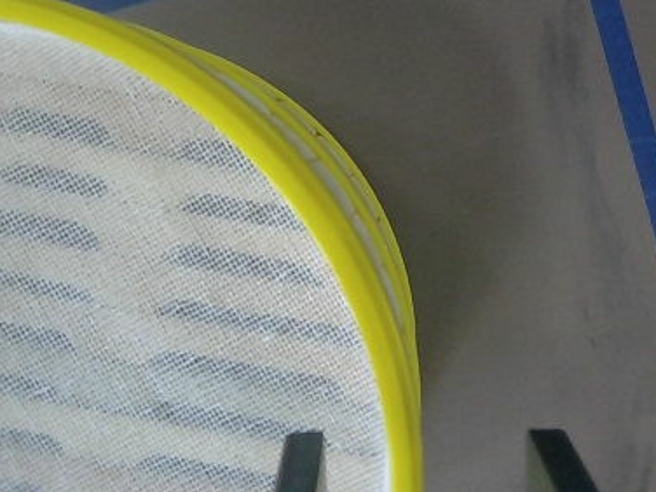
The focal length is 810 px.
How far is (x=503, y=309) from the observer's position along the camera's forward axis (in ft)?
0.956

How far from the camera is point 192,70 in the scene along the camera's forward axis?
16.8cm

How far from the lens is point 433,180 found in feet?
0.945

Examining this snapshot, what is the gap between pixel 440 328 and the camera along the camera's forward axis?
0.966 feet

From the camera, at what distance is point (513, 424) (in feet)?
0.972

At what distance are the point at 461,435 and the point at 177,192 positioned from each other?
151mm

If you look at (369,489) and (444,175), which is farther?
(444,175)

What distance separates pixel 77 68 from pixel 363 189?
3.76 inches

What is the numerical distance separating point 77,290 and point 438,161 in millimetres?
134

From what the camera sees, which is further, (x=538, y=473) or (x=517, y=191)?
(x=517, y=191)

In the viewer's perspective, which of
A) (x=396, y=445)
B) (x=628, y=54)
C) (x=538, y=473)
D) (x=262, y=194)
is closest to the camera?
(x=538, y=473)

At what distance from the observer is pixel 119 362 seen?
0.216 meters

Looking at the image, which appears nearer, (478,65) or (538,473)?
(538,473)

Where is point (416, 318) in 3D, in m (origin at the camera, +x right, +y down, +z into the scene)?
(0.032, 0.026, 0.295)

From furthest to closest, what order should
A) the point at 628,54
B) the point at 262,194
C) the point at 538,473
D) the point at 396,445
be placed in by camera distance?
1. the point at 628,54
2. the point at 262,194
3. the point at 396,445
4. the point at 538,473

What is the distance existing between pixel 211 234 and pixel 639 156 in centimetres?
16.1

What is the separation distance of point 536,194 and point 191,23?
139 millimetres

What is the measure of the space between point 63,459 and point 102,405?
18 millimetres

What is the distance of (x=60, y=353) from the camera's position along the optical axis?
0.713 feet

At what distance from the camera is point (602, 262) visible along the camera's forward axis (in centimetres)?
28.6

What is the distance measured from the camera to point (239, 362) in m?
0.213

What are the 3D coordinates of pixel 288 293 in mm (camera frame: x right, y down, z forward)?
(-10, 12, 208)

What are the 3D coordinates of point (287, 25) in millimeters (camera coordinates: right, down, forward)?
(-15, -79, 286)
